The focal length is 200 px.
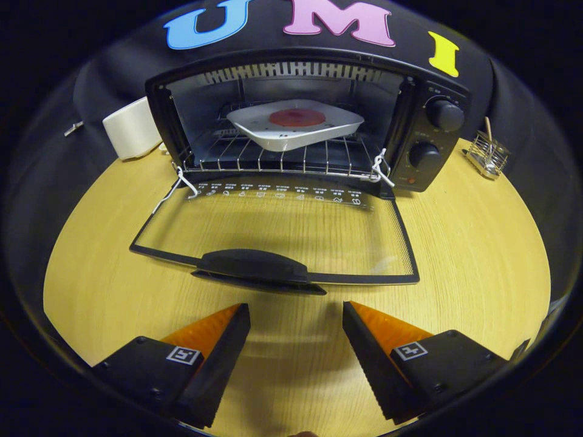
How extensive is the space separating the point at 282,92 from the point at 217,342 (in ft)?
1.277

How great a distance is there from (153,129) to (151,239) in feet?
1.097

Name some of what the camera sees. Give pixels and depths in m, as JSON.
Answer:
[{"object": "white square plate", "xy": [294, 124], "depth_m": 0.212}]

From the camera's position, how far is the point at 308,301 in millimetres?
161

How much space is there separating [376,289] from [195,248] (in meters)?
0.193

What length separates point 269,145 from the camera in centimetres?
18.9

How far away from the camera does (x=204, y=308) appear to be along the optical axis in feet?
0.517

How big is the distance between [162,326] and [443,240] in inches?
13.37

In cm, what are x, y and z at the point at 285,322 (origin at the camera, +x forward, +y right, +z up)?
(14.8, -0.6, -10.1)

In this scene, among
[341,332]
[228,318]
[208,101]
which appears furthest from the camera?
[208,101]

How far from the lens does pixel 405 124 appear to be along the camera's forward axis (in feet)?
0.502

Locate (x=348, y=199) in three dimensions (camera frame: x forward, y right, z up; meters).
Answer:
(0.239, 0.070, 0.027)

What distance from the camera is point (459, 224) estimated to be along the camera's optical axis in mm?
210

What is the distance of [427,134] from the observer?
15.4cm

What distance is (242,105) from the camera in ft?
0.968

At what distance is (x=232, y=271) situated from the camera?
144mm

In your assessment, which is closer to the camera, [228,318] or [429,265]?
[228,318]

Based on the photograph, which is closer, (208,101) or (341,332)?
(341,332)
